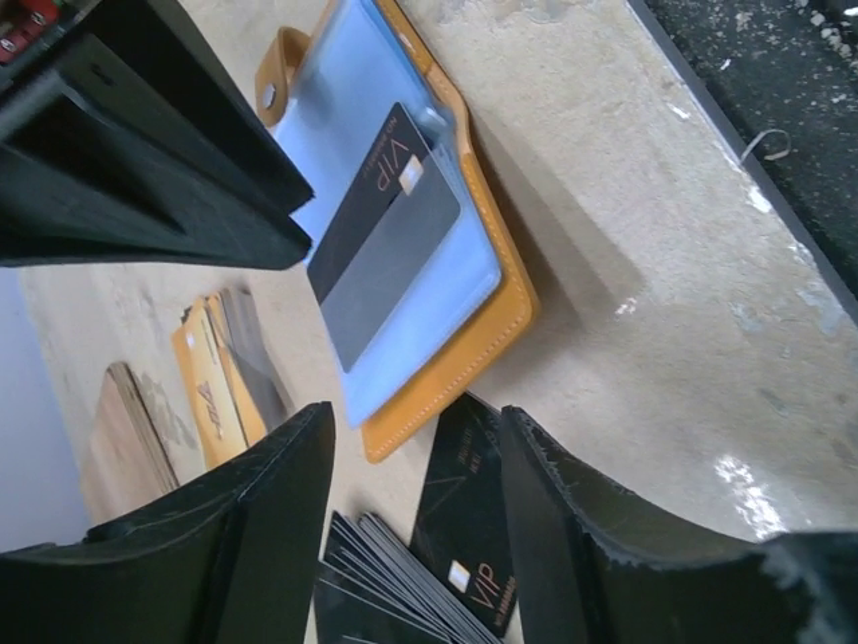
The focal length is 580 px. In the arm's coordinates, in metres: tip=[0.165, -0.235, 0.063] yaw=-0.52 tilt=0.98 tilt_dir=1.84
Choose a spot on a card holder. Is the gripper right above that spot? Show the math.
Card holder: at (400, 392)
Where the gripper would land: (537, 380)
Offset right in the picture ~ -0.035 m
Offset up in the picture ~ -0.006 m
Picture right, in the arm's axes = (cos(yaw), sin(yaw)) = (cos(-0.52), sin(-0.52)) = (0.868, -0.497)
Picture up, in the arm's axes = (-sin(yaw), cos(yaw)) = (0.497, 0.868)
Move = offset right * picture right + offset up * picture up = -0.035 * (0.868, -0.497) + (-0.006) * (0.497, 0.868) = (-0.033, 0.012) m
New position = tip + move = (0.165, -0.235) + (-0.033, 0.012) = (0.132, -0.223) m
Length of the move = sqrt((-0.033)**2 + 0.012**2) = 0.035 m
Lined up (within 0.02 m)? 0.035 >= 0.02, so no
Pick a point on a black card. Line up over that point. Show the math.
Black card: at (459, 544)
Where the gripper would land: (537, 380)
Offset right in the picture ~ -0.031 m
Offset up in the picture ~ -0.072 m
Picture right, in the arm's axes = (cos(yaw), sin(yaw)) = (cos(-0.52), sin(-0.52)) = (0.868, -0.497)
Picture up, in the arm's axes = (-sin(yaw), cos(yaw)) = (0.497, 0.868)
Move = offset right * picture right + offset up * picture up = -0.031 * (0.868, -0.497) + (-0.072) * (0.497, 0.868) = (-0.063, -0.047) m
New position = tip + move = (0.165, -0.235) + (-0.063, -0.047) = (0.102, -0.282) m
Length of the move = sqrt((-0.063)**2 + (-0.047)**2) = 0.079 m
Lined up before the move (within 0.02 m)? 0.079 >= 0.02, so no
